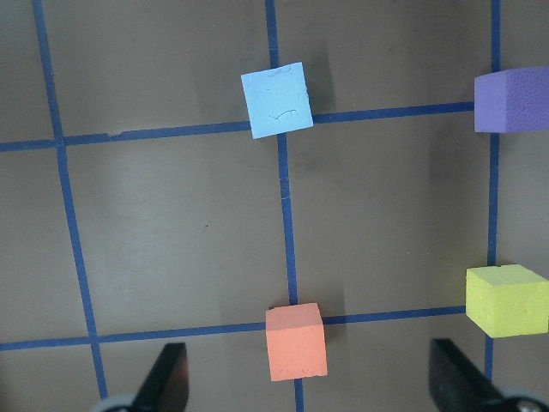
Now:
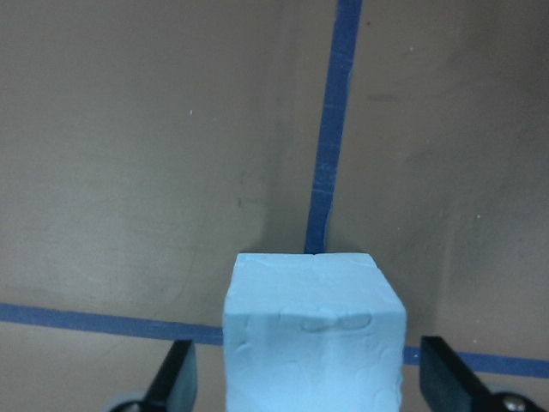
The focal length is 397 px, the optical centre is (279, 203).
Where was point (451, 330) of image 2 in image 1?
[342, 101]
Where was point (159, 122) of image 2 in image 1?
[201, 33]
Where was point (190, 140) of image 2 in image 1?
[215, 38]
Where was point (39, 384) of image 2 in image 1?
[167, 166]
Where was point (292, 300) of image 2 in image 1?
[264, 72]
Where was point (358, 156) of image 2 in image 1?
[284, 31]
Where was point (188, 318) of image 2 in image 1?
[228, 119]
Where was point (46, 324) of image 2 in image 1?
[167, 135]
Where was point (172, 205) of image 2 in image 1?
[213, 68]
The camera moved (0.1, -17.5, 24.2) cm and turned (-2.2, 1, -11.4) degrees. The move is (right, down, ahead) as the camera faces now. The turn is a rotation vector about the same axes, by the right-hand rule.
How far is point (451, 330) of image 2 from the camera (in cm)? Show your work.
Match in image 1: (342, 101)
Lens distortion: small
Corrected for the turn = (342, 101) rotated by (2.2, -1, 11.4) degrees = (356, 99)
Shift in y = 99 - 330 = -231 px
Pixels from centre = 99 - 203 = -104 px
Depth = (focal length · move down - pixels from centre · move ahead) / shift = (397 · (-17.5) - (-104) · 24.2) / (-231) = (-6947.5 - (-2516.8)) / (-231) = -4430.7 / (-231) = 19.2 cm
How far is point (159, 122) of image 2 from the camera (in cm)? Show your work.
Match in image 1: (201, 33)
Lens distortion: small
Corrected for the turn = (201, 33) rotated by (2.2, -1, 11.4) degrees = (230, 1)
Shift in y = 1 - 122 = -121 px
Pixels from centre = 1 - 203 = -202 px
Depth = (focal length · move down - pixels from centre · move ahead) / shift = (397 · (-17.5) - (-202) · 24.2) / (-121) = (-6947.5 - (-4888.4)) / (-121) = -2059.1 / (-121) = 17.0 cm
